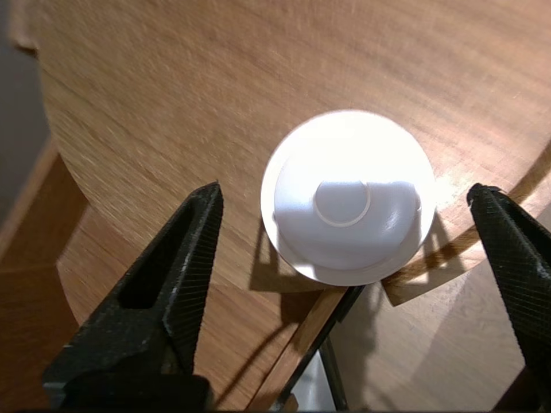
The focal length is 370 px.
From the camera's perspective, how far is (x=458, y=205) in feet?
0.64

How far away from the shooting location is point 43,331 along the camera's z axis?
35.7 centimetres

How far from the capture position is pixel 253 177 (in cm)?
23.3

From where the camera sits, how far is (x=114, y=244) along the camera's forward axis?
0.39m

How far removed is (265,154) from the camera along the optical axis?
9.18 inches

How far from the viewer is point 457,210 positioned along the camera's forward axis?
0.20m
